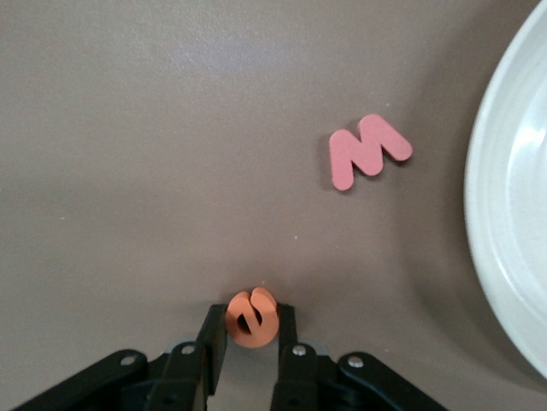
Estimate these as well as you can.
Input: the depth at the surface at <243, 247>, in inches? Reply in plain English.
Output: The distance from the camera to the surface at <243, 247> is 6.2 in.
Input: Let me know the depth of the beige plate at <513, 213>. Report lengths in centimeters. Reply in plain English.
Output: In camera coordinates, the beige plate at <513, 213> has a depth of 13.9 cm.
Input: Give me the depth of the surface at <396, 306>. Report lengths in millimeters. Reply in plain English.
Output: From the viewpoint of this photo, the surface at <396, 306> is 153 mm away.
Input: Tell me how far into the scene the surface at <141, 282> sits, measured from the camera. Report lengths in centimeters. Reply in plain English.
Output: From where the picture was taken, the surface at <141, 282> is about 16.2 cm away.
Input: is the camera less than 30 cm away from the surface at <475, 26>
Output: Yep
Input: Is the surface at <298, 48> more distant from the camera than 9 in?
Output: Nope
